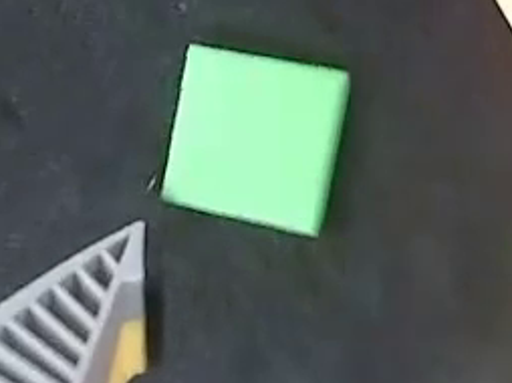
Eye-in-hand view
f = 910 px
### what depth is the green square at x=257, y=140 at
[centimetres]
Its depth is about 19.4 centimetres.

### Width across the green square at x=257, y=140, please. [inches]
My estimate is 1.4 inches.

